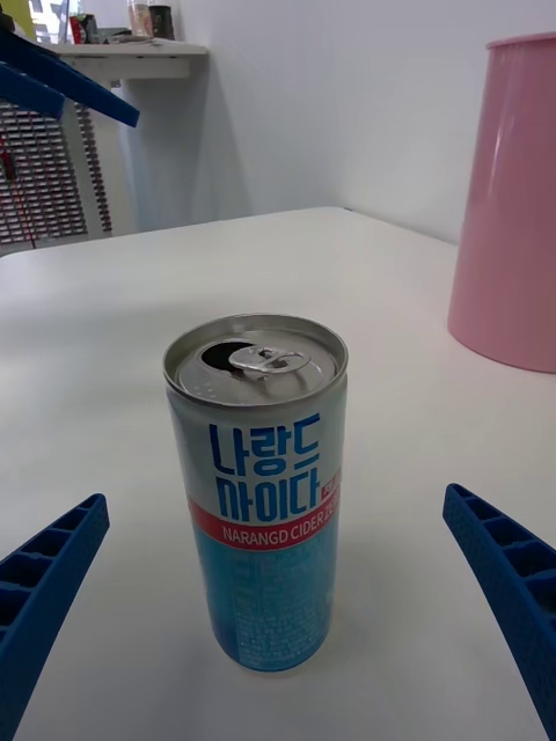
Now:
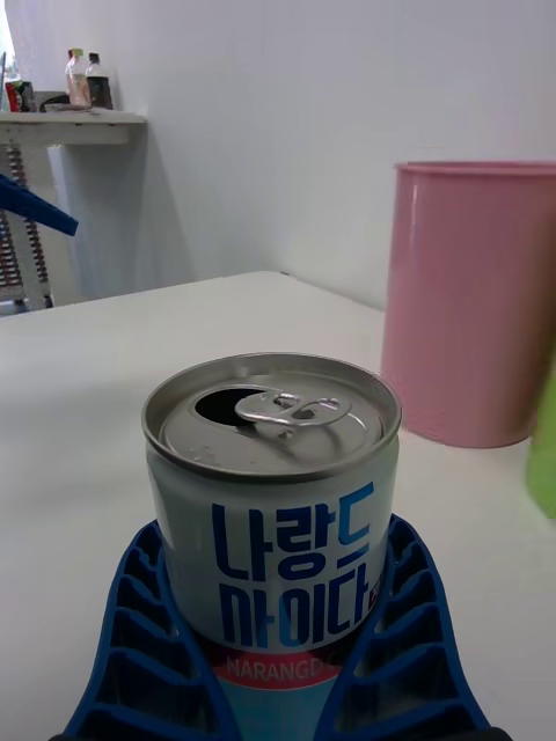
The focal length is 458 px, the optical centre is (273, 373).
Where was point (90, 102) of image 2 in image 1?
[152, 34]
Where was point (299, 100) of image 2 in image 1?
[374, 9]
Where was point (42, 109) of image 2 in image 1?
[105, 42]
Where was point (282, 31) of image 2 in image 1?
out of view
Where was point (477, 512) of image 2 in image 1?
[554, 437]
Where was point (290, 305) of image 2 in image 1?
[352, 238]
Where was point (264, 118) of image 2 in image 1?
[334, 36]
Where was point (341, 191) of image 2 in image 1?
[414, 113]
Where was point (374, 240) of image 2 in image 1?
[449, 167]
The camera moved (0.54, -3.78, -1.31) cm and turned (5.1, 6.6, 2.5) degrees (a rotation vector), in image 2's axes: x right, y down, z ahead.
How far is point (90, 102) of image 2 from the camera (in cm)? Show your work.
In image 1: (152, 34)
Lens distortion: too large to triangulate
Estimated depth ~ 143.1 cm
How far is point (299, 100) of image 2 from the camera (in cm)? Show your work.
In image 1: (374, 9)
Lens distortion: too large to triangulate
Estimated depth ~ 76.6 cm
